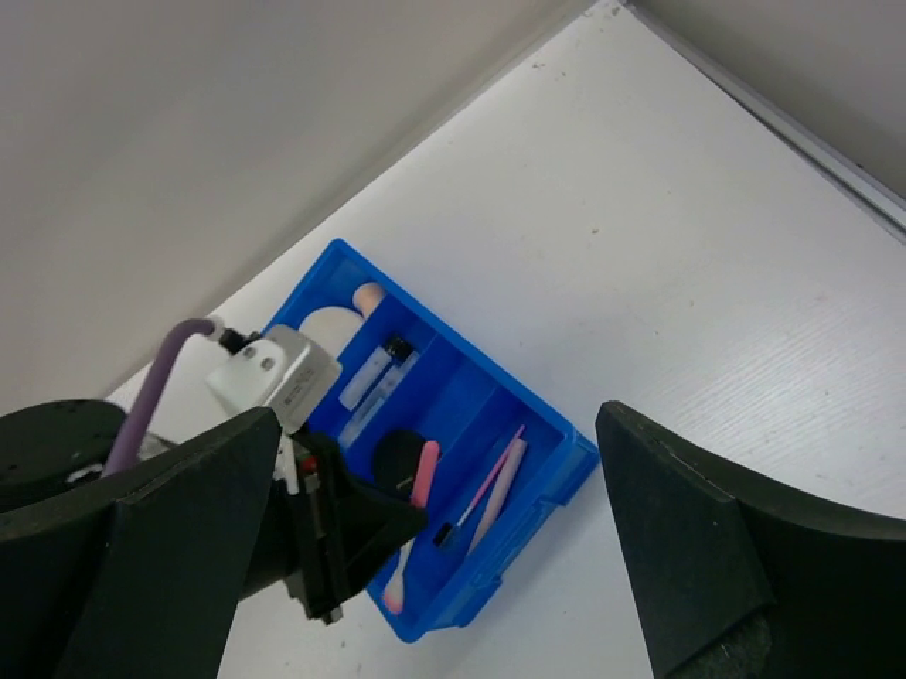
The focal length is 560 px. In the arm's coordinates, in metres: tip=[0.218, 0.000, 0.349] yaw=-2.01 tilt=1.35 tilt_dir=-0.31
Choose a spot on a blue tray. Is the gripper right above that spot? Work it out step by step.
Blue tray: at (457, 396)
Where the gripper would land: (674, 537)
Gap right in the image ≈ -0.173 m
Gap up in the image ≈ 0.138 m
Image right, in the arm's axes = (cos(yaw), sin(yaw)) = (cos(-2.01), sin(-2.01)) = (-0.425, -0.905)
Image up, in the arm's axes = (-sin(yaw), cos(yaw)) = (0.905, -0.425)
Move = gap right · image right + gap up · image up = -0.173 · (-0.425, -0.905) + 0.138 · (0.905, -0.425) = (0.198, 0.098) m
Goal = tip + move = (0.218, 0.000) + (0.198, 0.098) = (0.416, 0.098) m
Length of the move = √(0.198² + 0.098²) = 0.221 m
Lined up (within 0.02 m)? 0.221 ≥ 0.02, so no
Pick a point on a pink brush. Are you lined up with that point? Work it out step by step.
Pink brush: at (394, 590)
Where the gripper would land: (674, 537)
Gap right in the image ≈ -0.166 m
Gap up in the image ≈ -0.035 m
Image right, in the arm's axes = (cos(yaw), sin(yaw)) = (cos(-2.01), sin(-2.01)) = (-0.425, -0.905)
Image up, in the arm's axes = (-sin(yaw), cos(yaw)) = (0.905, -0.425)
Move = gap right · image right + gap up · image up = -0.166 · (-0.425, -0.905) + (-0.035) · (0.905, -0.425) = (0.039, 0.165) m
Goal = tip + move = (0.218, 0.000) + (0.039, 0.165) = (0.257, 0.165) m
Length of the move = √(0.039² + 0.165²) = 0.170 m
Lined up (within 0.02 m)? 0.170 ≥ 0.02, so no
